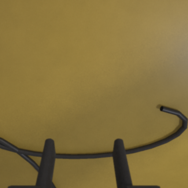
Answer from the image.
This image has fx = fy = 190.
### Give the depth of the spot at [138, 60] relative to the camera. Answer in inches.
8

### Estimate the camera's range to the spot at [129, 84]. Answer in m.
0.22

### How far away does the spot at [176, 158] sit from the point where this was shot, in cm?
31

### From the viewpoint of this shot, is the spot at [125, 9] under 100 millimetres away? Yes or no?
no

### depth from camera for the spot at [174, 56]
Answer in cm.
21

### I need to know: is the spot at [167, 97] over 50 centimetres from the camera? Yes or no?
no

